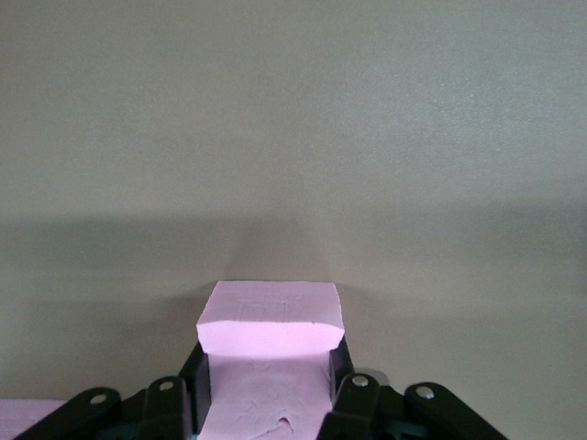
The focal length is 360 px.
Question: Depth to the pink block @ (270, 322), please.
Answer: around 13.0 cm

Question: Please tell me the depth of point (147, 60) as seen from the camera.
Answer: around 18.0 cm

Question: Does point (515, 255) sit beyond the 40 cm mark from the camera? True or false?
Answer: false

